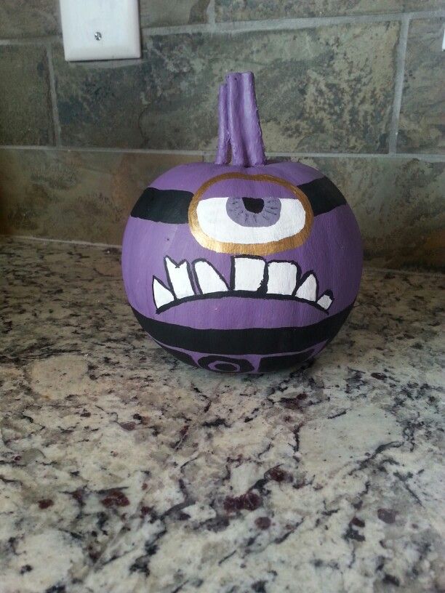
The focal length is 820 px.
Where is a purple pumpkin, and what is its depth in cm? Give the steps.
Location: (242, 253)
Edge pixels: (233, 74), (246, 370)
Apparent size = √((246 − 233)² + (370 − 74)²) = 296 px
Physical size ≈ 21.0 cm
Distance from the camera = focal length × physical size ÷ apparent size = 820 × 21.0 ÷ 296 = 58.2 cm
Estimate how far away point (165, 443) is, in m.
0.561
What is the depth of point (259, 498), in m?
0.514
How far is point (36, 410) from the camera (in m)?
0.598
